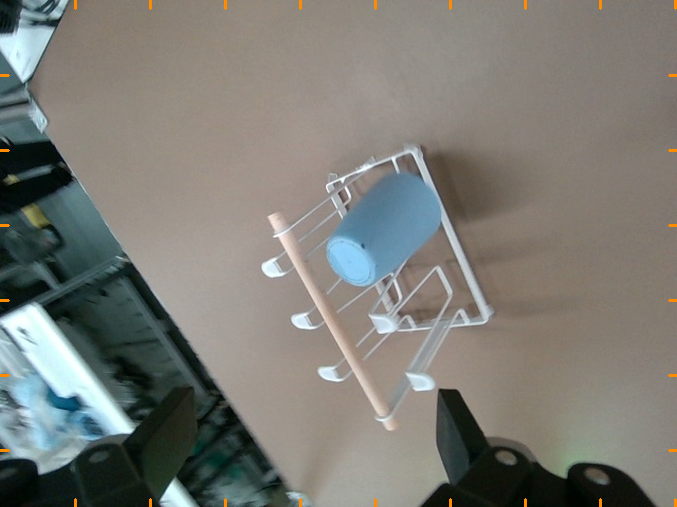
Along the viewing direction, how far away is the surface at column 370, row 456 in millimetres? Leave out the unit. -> 808
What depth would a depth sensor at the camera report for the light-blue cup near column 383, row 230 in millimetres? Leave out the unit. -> 350
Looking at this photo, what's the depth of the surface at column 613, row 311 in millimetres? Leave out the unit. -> 420
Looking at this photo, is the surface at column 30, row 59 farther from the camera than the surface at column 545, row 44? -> yes
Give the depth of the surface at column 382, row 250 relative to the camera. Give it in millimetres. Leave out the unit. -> 344
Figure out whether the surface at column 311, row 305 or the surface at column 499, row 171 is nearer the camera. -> surface at column 499, row 171
